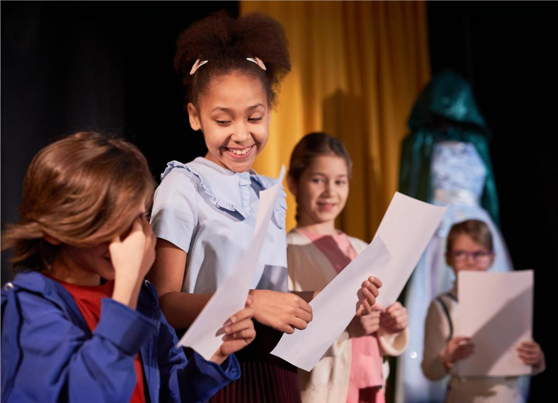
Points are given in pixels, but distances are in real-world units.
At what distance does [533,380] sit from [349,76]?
1.66 meters

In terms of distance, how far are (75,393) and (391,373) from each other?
6.22 feet

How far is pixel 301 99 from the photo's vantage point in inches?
102

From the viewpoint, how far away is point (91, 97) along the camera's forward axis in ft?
6.72

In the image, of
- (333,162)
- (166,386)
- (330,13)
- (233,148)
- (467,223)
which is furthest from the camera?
(330,13)

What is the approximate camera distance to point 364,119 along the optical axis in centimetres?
275

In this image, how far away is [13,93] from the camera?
202cm

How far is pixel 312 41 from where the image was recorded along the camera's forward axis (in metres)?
2.67

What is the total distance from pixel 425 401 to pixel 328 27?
1.59 m

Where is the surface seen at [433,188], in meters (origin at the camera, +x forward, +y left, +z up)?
(2.60, -0.65, 0.06)

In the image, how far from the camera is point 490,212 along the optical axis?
2666 millimetres

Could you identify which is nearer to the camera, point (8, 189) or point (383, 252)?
point (383, 252)

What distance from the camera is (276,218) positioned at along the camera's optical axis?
1427 mm

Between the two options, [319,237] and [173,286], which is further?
[319,237]

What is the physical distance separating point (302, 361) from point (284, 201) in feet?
1.52

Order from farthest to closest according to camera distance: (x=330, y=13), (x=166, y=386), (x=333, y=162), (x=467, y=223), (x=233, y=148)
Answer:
(x=330, y=13) > (x=467, y=223) > (x=333, y=162) > (x=233, y=148) > (x=166, y=386)

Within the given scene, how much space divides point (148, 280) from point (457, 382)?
1332 mm

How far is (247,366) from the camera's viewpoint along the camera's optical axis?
4.05 ft

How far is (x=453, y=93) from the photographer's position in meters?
2.67

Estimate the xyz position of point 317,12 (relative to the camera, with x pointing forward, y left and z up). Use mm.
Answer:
(2689, -169, 820)

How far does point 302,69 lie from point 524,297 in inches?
51.1

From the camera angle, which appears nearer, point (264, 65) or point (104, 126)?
point (264, 65)

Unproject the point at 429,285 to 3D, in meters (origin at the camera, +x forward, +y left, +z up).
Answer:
(2.46, -0.60, -0.33)
